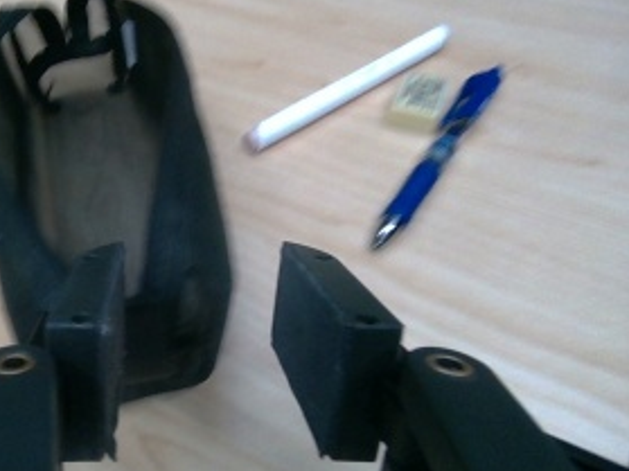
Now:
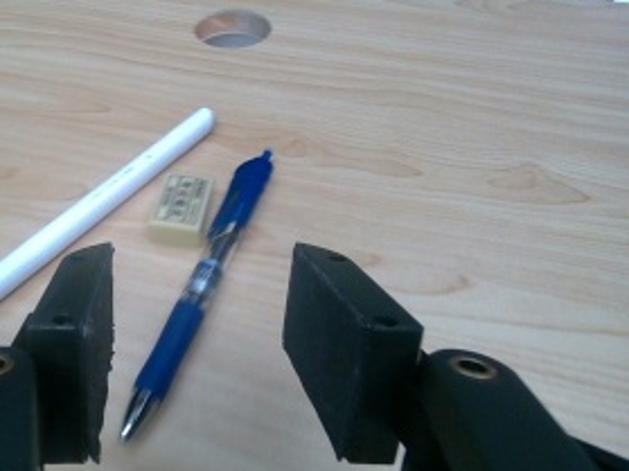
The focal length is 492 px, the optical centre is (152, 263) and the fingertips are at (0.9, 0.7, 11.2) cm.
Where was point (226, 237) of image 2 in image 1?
[459, 126]
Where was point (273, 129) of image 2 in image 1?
[498, 54]
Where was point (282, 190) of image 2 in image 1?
[505, 102]
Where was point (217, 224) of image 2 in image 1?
[451, 116]
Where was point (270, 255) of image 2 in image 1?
[496, 146]
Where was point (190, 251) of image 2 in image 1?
[424, 134]
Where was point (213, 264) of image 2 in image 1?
[447, 144]
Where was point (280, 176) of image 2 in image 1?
[504, 91]
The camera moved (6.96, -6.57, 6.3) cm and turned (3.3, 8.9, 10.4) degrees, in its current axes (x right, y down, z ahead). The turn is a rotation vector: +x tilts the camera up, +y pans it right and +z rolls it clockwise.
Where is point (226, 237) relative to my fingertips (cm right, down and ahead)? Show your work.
Match in image 1: (459, 126)
Lens distortion: small
Corrected for the turn = (459, 126) rotated by (-3.3, -8.9, -10.4) degrees = (334, 123)
Disparity in y = 123 − 237 = -114 px
Pixels from centre = 123 − 263 = -140 px
Depth = (focal length × move down − pixels from centre × move ahead) / disparity = (492 × (-6.57) − (-140) × 6.3) / (-114) = (-3232.44 − (-882)) / (-114) = -2350.44 / (-114) = 20.6 cm
Right of the camera = (x − centre x) × depth / focal length = (226 − 152) × 20.6 / 492 = 3.1 cm
Down from the camera = (y − centre y) × depth / focal length = (237 − 263) × 20.6 / 492 = -1.1 cm
Offset = (right, down, depth) − fingertips = (3.1, -1.1, 20.6) − (0.9, 0.7, 11.2) = (2.2, -1.8, 9.4) cm
If I closed now, would that point be between the fingertips? no
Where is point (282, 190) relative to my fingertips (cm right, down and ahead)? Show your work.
Match in image 1: (505, 102)
Lens distortion: small
Corrected for the turn = (505, 102) rotated by (-3.3, -8.9, -10.4) degrees = (368, 97)
Disparity in y = 97 − 190 = -93 px
Pixels from centre = 97 − 263 = -166 px
Depth = (focal length × move down − pixels from centre × move ahead) / disparity = (492 × (-6.57) − (-166) × 6.3) / (-93) = (-3232.44 − (-1045.8)) / (-93) = -2186.64 / (-93) = 23.5 cm
Right of the camera = (x − centre x) × depth / focal length = (282 − 152) × 23.5 / 492 = 6.2 cm
Down from the camera = (y − centre y) × depth / focal length = (190 − 263) × 23.5 / 492 = -3.5 cm
Offset = (right, down, depth) − fingertips = (6.2, -3.5, 23.5) − (0.9, 0.7, 11.2) = (5.3, -4.2, 12.3) cm
If I closed now, would that point be between the fingertips? no
